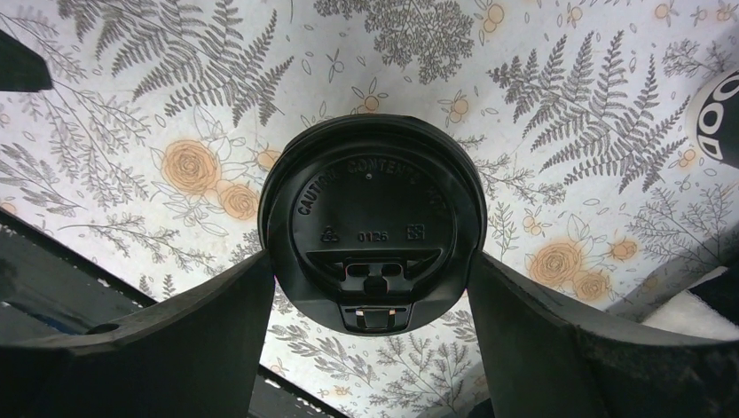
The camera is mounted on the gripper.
Find which of the surface at (390, 125) and the surface at (322, 79) lies farther from the camera.
The surface at (322, 79).

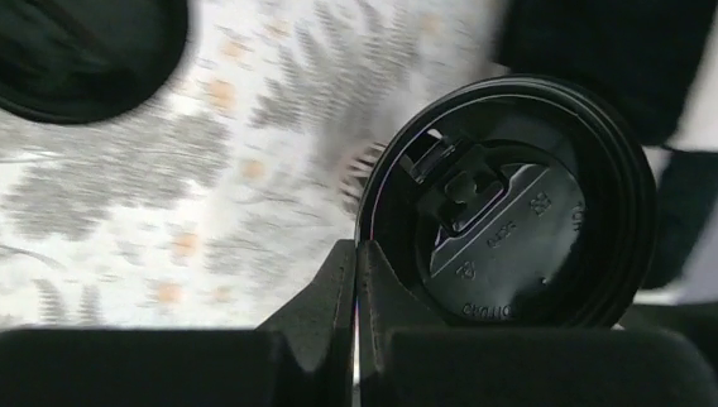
Find which of the surface at (360, 8) and the surface at (707, 288) lies farther from the camera.
The surface at (707, 288).

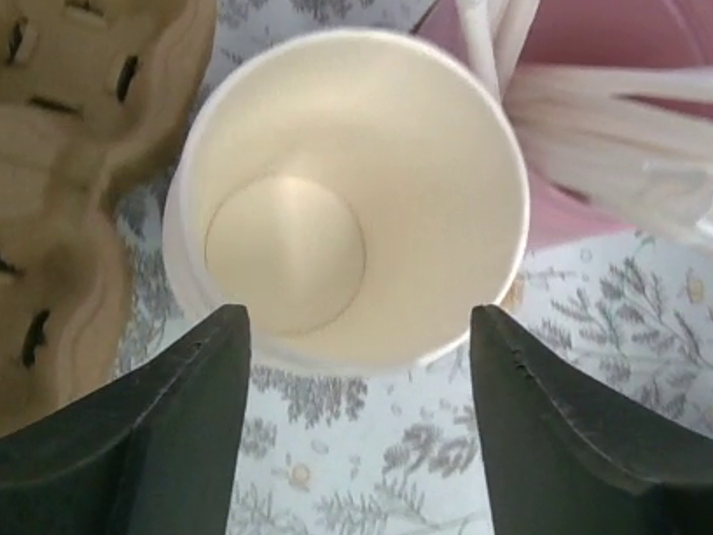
Find which of the surface at (55, 77) and the surface at (378, 434) lies farther from the camera.
The surface at (378, 434).

